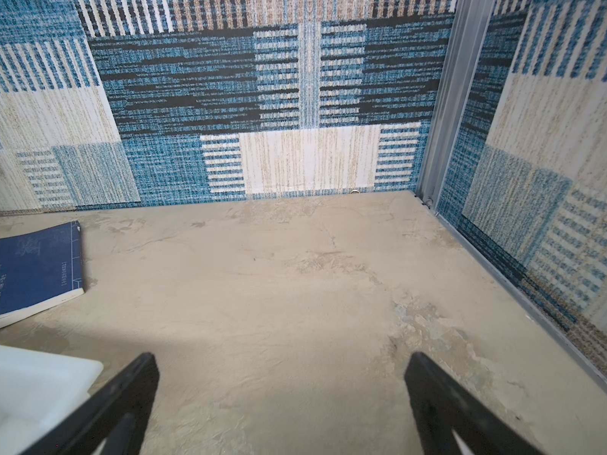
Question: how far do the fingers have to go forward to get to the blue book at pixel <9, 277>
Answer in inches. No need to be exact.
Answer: 8 inches forward.

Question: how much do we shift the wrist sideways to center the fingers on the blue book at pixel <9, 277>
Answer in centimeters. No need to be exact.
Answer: Probably 33 centimeters to the left.

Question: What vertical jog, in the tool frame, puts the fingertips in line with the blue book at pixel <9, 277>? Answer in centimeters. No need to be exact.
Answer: Move 11 centimeters down.

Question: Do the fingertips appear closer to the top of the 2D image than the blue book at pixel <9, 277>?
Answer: No.

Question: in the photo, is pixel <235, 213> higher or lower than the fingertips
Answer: Pixel <235, 213> is higher in the photo.

